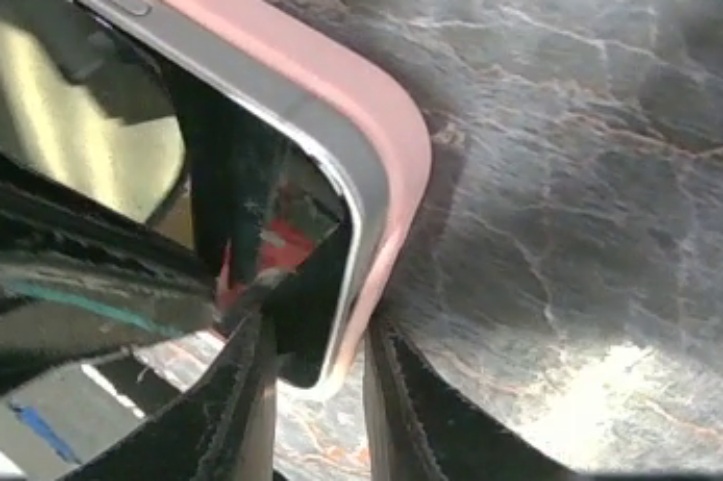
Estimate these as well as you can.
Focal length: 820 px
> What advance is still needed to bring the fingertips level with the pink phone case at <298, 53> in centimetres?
About 1.0 cm.
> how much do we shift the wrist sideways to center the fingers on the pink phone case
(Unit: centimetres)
It comes to 0.3 cm to the left.
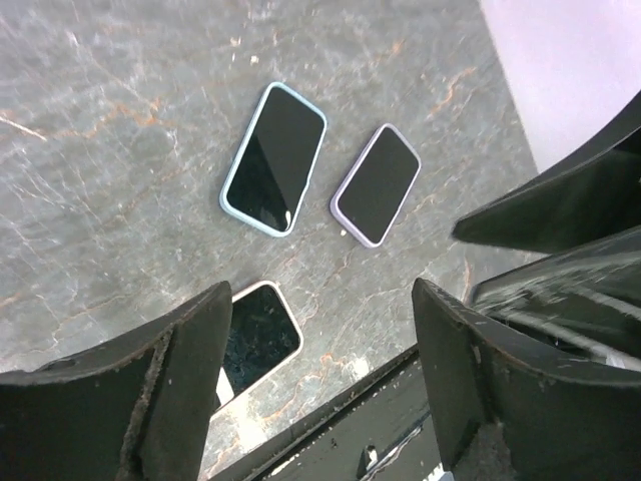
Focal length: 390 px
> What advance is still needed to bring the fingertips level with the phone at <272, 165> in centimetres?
About 21.9 cm.
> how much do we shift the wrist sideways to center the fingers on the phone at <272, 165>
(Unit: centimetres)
It comes to 4.9 cm to the left.
